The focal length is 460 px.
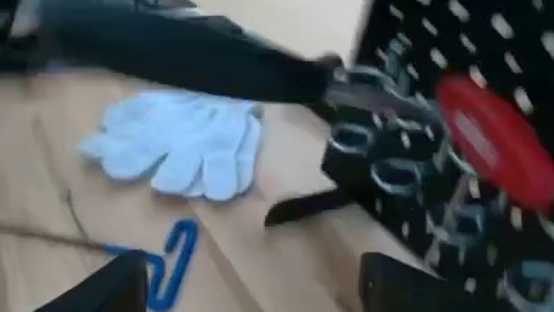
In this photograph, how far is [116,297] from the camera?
7.5cm

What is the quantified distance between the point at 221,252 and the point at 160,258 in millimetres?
41

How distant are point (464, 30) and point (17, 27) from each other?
0.290m

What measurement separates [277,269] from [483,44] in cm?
17.0

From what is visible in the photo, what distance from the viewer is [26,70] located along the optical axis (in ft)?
1.539

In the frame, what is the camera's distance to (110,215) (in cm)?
31.2

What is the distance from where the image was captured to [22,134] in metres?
0.377

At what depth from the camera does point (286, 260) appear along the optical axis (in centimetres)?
30.7

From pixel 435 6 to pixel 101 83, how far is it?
34.5 centimetres

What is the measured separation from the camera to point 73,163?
356mm

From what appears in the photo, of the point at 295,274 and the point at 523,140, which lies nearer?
the point at 523,140

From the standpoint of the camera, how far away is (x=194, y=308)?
0.853 feet

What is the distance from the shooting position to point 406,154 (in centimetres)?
29.1

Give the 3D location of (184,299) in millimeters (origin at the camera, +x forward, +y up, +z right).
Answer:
(263, -85, -55)

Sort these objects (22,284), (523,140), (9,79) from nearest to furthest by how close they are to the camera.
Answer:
(523,140)
(22,284)
(9,79)

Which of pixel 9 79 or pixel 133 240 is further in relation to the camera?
pixel 9 79

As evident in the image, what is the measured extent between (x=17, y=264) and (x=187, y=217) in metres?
0.117

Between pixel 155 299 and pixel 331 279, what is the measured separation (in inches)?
4.43

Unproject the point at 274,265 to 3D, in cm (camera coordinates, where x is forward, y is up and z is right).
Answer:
(30.1, -7.2, -0.2)

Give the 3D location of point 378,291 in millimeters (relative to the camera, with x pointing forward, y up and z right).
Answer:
(99, -29, 21)

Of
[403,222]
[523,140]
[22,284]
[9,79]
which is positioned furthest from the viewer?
[9,79]

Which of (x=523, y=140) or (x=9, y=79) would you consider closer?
(x=523, y=140)

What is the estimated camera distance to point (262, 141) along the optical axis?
0.429 meters
